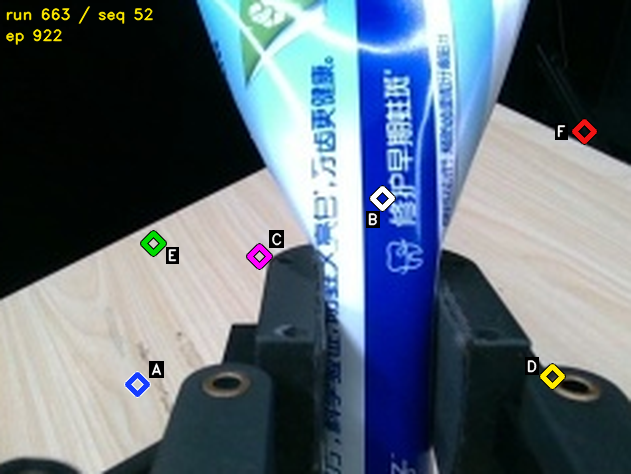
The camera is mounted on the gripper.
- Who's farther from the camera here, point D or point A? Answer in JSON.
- {"answer": "point A"}
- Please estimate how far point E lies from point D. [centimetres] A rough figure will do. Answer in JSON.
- {"answer_cm": 39}
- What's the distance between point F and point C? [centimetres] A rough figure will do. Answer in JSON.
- {"answer_cm": 114}
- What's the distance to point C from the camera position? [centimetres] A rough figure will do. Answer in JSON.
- {"answer_cm": 40}
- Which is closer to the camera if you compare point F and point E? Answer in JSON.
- {"answer": "point E"}
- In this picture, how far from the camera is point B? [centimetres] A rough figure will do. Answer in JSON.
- {"answer_cm": 8}
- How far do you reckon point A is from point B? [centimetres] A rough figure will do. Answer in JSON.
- {"answer_cm": 29}
